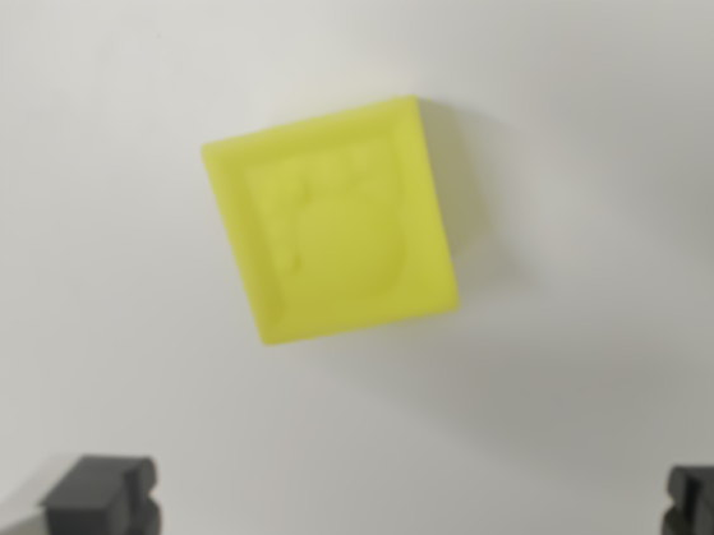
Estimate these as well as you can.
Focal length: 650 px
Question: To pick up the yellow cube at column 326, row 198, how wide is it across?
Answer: 5.4 centimetres.

